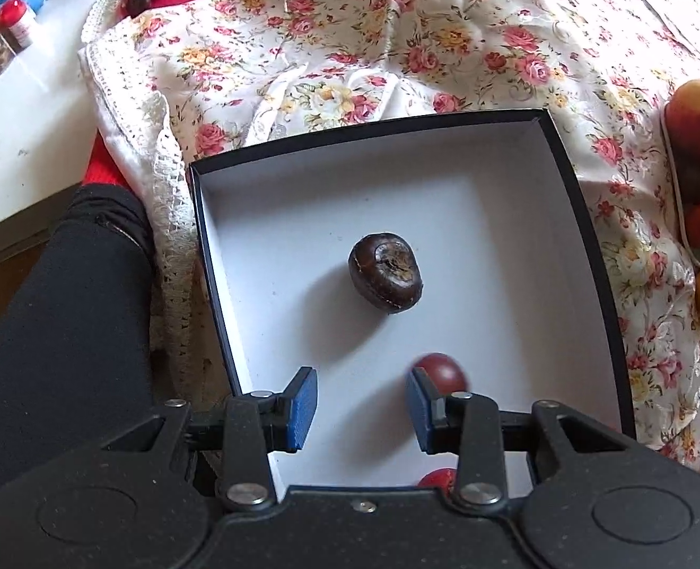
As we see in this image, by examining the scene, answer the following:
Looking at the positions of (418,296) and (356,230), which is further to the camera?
(356,230)

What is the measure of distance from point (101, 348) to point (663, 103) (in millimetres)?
423

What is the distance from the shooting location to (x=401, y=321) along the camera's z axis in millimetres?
218

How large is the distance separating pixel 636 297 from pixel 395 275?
0.16 meters

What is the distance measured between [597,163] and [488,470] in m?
0.24

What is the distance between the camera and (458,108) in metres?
0.26

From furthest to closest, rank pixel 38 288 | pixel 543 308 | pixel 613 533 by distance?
1. pixel 543 308
2. pixel 38 288
3. pixel 613 533

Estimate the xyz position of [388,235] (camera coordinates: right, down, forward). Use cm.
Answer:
(2.0, -2.6, 20.5)

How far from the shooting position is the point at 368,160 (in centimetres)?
22.4

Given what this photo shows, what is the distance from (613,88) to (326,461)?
1.085ft

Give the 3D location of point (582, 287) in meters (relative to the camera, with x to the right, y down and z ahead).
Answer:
(0.143, 0.002, 0.214)

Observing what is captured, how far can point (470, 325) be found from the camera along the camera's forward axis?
22.1 centimetres

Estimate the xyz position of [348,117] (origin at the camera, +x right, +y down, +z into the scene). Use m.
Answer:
(-0.002, -0.108, 0.241)

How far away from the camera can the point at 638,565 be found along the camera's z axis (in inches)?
1.35

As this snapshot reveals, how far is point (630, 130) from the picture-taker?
0.723ft

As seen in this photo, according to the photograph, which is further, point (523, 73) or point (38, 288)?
point (523, 73)

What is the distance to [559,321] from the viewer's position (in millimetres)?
224

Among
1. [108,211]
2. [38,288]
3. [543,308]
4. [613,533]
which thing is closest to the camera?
[613,533]

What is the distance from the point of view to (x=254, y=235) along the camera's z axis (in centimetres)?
21.6

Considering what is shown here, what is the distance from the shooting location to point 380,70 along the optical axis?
27.4cm

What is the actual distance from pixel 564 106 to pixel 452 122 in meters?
0.10

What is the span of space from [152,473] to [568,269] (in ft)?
0.79
